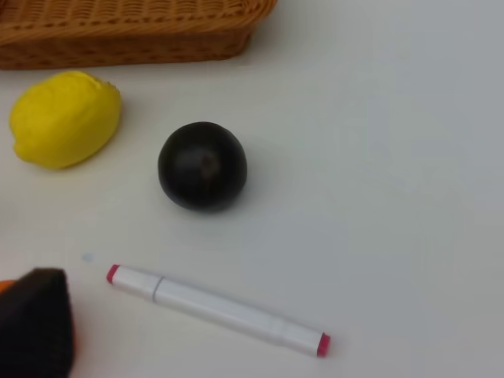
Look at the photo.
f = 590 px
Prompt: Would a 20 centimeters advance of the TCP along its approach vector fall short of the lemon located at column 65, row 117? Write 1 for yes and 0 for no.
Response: 1

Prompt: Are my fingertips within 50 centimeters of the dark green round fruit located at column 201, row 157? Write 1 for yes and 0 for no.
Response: 1

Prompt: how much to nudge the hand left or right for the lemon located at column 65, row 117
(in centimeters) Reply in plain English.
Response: From here, 16.4 centimeters left.

